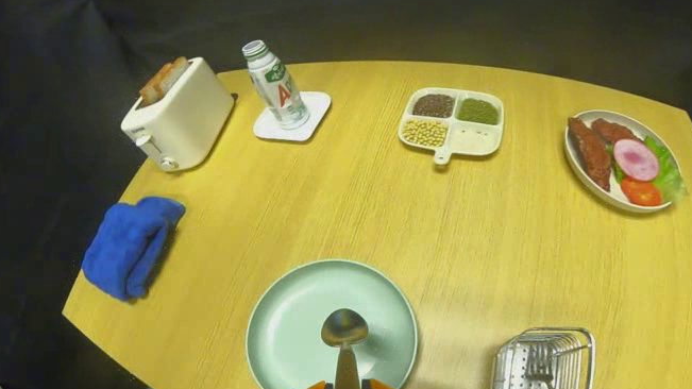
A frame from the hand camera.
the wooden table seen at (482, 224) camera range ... 0.413 metres
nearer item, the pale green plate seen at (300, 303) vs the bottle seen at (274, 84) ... The pale green plate
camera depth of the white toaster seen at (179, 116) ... 0.560 metres
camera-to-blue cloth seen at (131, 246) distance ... 0.456 metres
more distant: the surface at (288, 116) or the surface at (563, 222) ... The surface at (288, 116)
